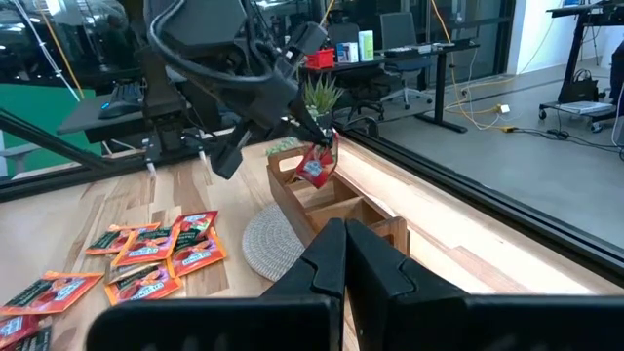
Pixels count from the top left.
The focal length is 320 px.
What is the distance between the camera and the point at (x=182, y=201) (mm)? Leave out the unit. 522
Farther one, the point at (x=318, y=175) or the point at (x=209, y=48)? point at (x=318, y=175)
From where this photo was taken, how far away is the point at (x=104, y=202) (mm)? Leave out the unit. 550
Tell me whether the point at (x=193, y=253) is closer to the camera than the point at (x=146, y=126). yes
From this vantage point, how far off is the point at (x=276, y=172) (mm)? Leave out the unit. 459
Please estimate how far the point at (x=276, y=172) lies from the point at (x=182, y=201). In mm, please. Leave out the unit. 183
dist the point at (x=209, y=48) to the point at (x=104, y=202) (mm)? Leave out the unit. 456
